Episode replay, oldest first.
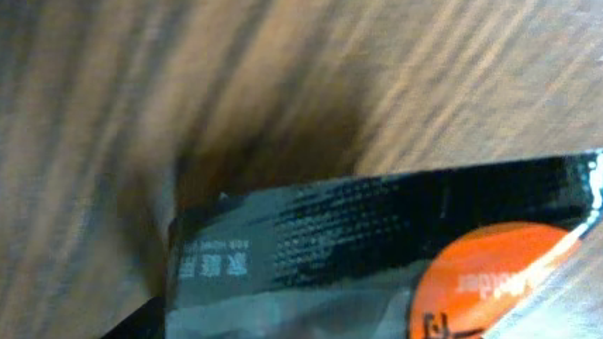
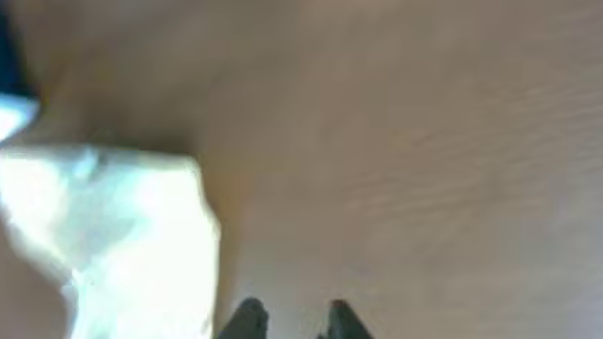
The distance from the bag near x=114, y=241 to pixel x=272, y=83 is 15.6 centimetres.
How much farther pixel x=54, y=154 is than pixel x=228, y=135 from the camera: 7.4 centimetres.
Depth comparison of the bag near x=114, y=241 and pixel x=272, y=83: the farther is the bag near x=114, y=241.
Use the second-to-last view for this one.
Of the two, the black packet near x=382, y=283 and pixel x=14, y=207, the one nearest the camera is the black packet near x=382, y=283.
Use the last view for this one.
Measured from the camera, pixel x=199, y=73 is 26.3 centimetres away.
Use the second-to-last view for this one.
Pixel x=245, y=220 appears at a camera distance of 6.4 centimetres.
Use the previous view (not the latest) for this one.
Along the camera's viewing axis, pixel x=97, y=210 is 8.4 centimetres out.
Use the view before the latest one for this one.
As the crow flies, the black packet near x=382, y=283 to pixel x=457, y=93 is 3.2 centimetres.
